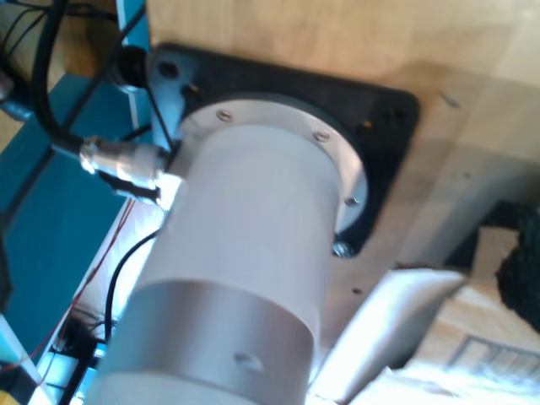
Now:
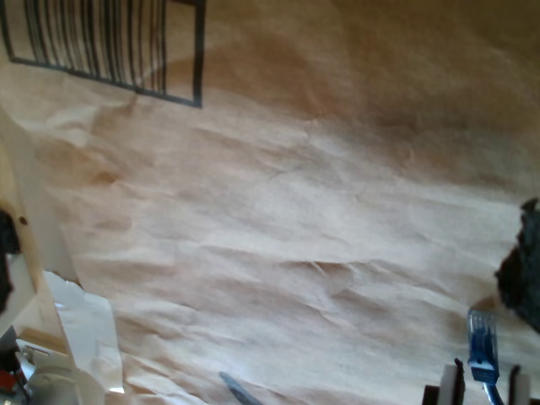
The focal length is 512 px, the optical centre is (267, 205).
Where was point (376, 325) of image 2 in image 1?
out of view
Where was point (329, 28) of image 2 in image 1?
out of view
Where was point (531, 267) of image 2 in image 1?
on the gripper
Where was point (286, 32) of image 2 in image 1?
out of view
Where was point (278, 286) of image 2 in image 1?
out of view
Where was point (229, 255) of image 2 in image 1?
out of view
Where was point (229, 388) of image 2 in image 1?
out of view
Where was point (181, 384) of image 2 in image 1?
out of view
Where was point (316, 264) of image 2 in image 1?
out of view
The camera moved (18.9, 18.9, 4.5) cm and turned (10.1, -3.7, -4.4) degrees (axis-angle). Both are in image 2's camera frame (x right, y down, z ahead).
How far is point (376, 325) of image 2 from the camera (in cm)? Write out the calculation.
In image 1: out of view, so can't triangulate
Depth ≈ 27.0 cm
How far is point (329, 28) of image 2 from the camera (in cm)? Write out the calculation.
In image 1: out of view, so can't triangulate
Depth ≈ 15.2 cm
